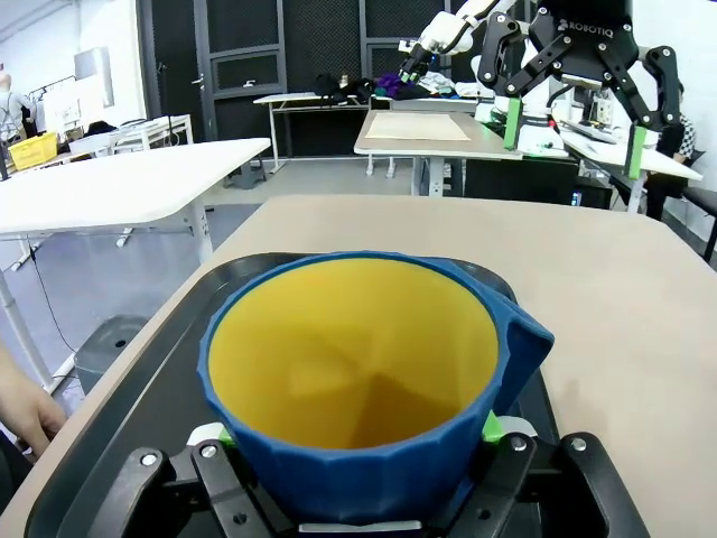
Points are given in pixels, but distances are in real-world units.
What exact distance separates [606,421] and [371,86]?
4.04 meters

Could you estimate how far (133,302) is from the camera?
195.7cm

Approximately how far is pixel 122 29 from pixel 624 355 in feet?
18.71

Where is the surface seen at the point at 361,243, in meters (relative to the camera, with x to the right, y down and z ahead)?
(0.004, -0.034, 0.426)

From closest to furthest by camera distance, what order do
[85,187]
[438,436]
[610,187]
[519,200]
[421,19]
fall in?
[438,436], [85,187], [519,200], [610,187], [421,19]

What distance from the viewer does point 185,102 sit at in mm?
4331

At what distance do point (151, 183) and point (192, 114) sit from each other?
14.298 ft

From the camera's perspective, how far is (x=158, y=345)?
27.1 cm

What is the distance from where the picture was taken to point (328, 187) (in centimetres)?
339.5

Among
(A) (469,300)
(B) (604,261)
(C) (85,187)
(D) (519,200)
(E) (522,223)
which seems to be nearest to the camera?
(A) (469,300)

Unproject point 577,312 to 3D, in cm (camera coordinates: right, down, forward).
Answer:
(18.4, 3.0, 30.5)

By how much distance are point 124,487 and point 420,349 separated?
0.10m

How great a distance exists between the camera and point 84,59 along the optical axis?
12.363 ft

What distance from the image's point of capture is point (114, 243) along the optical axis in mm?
2656

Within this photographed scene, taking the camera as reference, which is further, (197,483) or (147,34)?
(147,34)

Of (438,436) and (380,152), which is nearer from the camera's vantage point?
(438,436)

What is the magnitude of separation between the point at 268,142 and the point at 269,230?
26.47 inches

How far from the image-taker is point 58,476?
15.9 centimetres

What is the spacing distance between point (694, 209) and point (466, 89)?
7.652ft

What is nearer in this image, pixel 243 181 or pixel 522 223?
pixel 522 223

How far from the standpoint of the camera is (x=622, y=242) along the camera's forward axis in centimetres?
42.0

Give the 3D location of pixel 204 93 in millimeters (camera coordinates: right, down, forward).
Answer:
(-1799, -2143, 4205)

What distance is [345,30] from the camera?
3.77m
